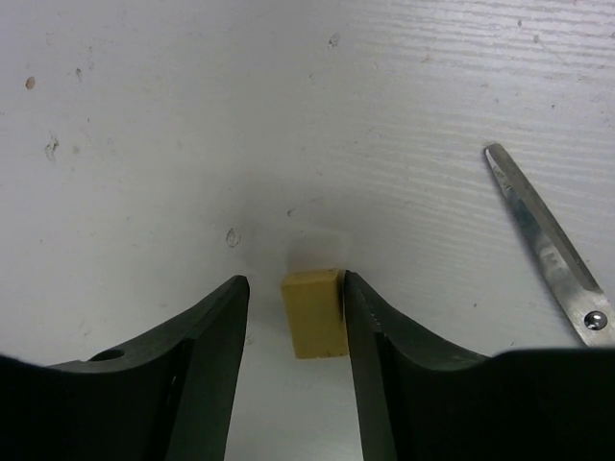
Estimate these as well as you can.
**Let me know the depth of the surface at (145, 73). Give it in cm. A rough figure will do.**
about 15 centimetres

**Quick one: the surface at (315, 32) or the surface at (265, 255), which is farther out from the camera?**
the surface at (265, 255)

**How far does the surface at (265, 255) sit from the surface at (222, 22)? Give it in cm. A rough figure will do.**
about 9 centimetres

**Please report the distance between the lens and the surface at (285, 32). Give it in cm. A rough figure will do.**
about 13 centimetres

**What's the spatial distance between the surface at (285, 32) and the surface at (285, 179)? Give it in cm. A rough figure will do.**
about 5 centimetres

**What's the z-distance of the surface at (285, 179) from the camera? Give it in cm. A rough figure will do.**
about 15 centimetres

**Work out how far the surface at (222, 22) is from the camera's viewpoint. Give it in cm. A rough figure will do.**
about 14 centimetres

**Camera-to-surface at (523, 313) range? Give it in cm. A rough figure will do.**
about 14 centimetres

